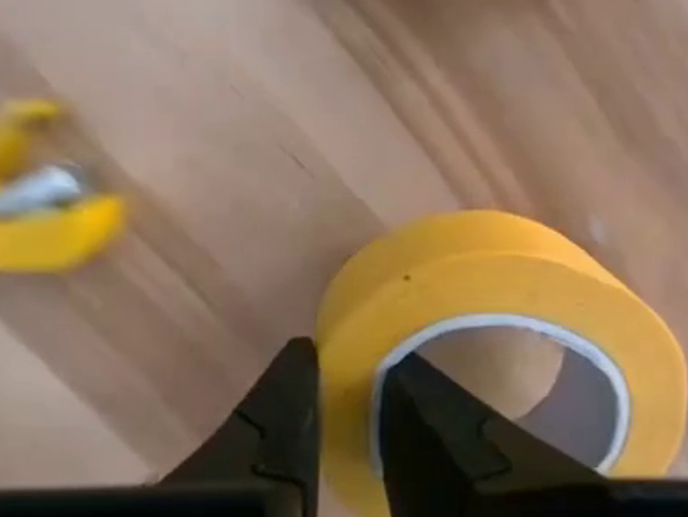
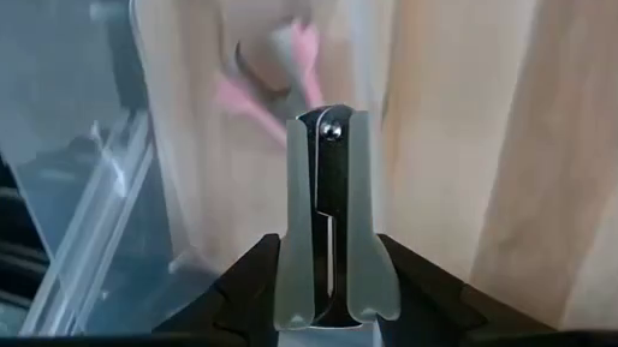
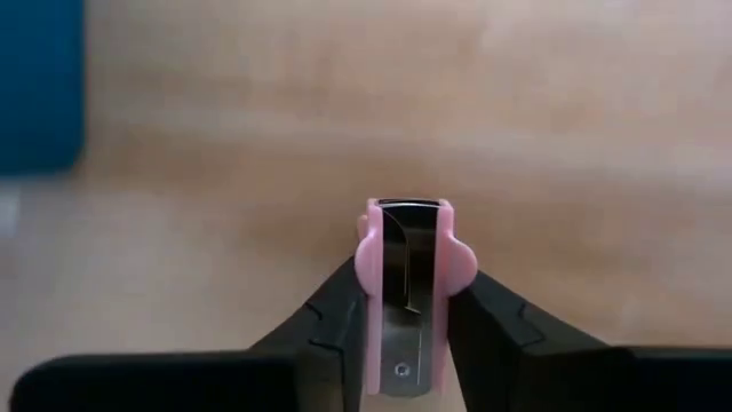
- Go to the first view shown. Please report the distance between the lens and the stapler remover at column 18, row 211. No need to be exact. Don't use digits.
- thirteen centimetres
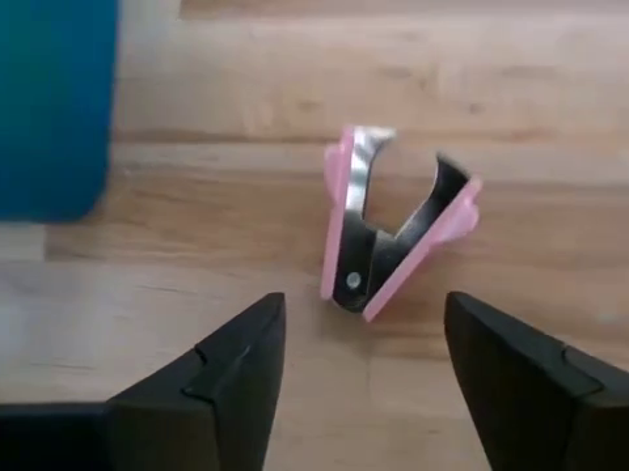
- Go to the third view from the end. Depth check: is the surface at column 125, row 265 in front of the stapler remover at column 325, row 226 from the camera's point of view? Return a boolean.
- false
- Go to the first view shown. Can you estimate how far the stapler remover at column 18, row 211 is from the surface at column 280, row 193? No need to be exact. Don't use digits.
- six centimetres
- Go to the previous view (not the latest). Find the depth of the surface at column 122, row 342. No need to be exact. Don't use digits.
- twelve centimetres
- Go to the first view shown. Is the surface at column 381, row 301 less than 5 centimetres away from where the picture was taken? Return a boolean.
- false
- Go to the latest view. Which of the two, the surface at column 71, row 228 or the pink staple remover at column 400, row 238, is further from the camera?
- the surface at column 71, row 228
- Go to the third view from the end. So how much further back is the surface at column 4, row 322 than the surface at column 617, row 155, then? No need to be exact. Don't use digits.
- seventeen centimetres
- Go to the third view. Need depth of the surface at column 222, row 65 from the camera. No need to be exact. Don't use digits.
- eleven centimetres
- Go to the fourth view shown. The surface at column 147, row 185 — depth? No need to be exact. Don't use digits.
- sixteen centimetres
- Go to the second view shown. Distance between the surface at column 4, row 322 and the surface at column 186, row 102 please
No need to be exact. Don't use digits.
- thirty centimetres
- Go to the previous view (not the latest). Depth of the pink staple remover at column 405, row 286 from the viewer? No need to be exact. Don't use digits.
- eight centimetres
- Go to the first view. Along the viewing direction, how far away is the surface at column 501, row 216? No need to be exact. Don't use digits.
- twelve centimetres
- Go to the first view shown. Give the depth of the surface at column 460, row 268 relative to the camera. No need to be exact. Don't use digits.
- ten centimetres
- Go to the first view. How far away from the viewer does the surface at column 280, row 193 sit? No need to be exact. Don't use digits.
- thirteen centimetres
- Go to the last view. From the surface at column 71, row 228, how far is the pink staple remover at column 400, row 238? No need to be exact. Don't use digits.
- twelve centimetres
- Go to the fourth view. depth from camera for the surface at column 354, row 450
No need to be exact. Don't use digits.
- fourteen centimetres
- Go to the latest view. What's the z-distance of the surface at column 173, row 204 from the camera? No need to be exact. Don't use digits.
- sixteen centimetres
